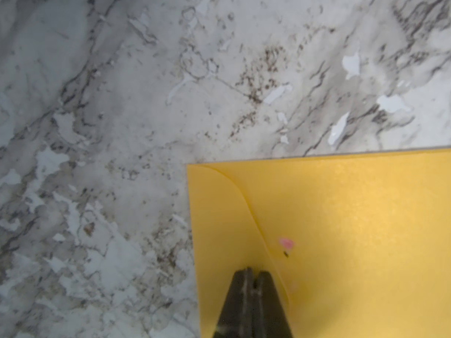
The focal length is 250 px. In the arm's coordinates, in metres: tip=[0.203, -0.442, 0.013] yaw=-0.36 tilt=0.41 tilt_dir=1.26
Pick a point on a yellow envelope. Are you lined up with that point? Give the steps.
Yellow envelope: at (370, 240)
Going straight down, the gripper lands at: (249, 281)
Offset right in the picture ≈ 0.043 m
Offset up in the picture ≈ 0.018 m
Picture right, in the arm's axes = (cos(yaw), sin(yaw)) = (cos(-0.36), sin(-0.36)) = (0.936, -0.352)
Picture up, in the arm's axes = (-sin(yaw), cos(yaw)) = (0.352, 0.936)
Move = offset right * picture right + offset up * picture up = 0.043 * (0.936, -0.352) + 0.018 * (0.352, 0.936) = (0.047, 0.002) m
Goal = tip + move = (0.203, -0.442) + (0.047, 0.002) = (0.250, -0.440) m
Length of the move = sqrt(0.047^2 + 0.002^2) = 0.047 m
Lined up (within 0.02 m)? 0.047 >= 0.02, so no
